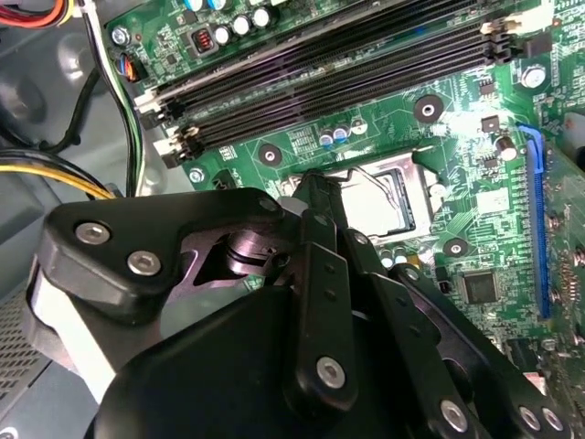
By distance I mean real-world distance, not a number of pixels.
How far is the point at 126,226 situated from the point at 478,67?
134mm

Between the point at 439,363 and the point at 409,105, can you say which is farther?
the point at 409,105

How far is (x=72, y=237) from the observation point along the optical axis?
0.069 metres

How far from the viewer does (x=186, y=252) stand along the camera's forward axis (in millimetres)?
94

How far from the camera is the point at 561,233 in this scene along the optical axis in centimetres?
13.8

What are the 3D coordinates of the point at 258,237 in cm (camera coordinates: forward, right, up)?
(10.8, -1.0, -0.6)

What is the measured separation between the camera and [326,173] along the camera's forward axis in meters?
0.175

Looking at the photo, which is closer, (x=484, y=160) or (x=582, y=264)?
(x=582, y=264)

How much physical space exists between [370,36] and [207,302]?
157 millimetres

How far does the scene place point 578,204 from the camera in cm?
11.7

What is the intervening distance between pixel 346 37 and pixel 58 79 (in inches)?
6.15

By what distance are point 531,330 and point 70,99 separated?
29.1 cm

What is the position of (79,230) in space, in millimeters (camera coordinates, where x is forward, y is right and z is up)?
(71, -42, -3)

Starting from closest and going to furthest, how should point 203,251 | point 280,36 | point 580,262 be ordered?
point 203,251 → point 580,262 → point 280,36

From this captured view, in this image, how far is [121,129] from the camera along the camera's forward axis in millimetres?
201

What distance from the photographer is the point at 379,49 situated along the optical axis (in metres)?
0.144

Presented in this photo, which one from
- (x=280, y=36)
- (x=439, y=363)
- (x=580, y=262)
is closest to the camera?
(x=439, y=363)

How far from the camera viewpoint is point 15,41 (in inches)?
7.08

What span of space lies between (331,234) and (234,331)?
0.055 metres

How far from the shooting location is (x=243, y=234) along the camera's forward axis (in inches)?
4.23

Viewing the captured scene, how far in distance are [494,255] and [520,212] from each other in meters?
0.027

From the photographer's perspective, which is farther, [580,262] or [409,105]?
[409,105]

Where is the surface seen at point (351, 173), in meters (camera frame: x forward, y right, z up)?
(0.171, 0.028, 0.021)
